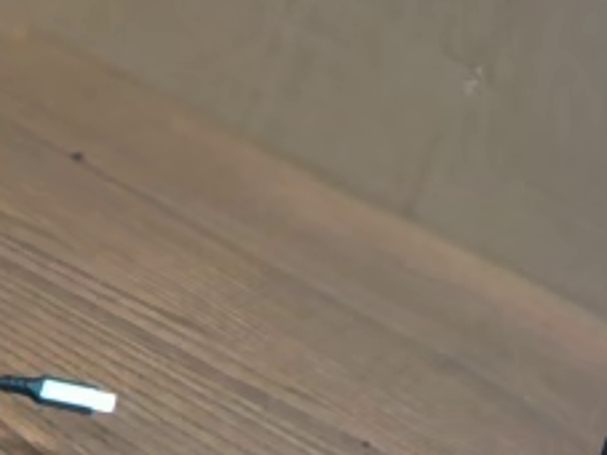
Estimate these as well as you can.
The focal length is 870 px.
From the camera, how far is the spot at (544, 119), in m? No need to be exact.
Depth: 0.61 metres.
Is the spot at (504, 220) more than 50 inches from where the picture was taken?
no
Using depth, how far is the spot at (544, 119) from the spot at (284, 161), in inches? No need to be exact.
Roughly 7 inches in a straight line.
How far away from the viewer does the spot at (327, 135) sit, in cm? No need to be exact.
Approximately 67 centimetres.
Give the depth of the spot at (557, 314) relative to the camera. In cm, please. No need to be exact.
The depth is 61 centimetres.
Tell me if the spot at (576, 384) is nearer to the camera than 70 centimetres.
yes
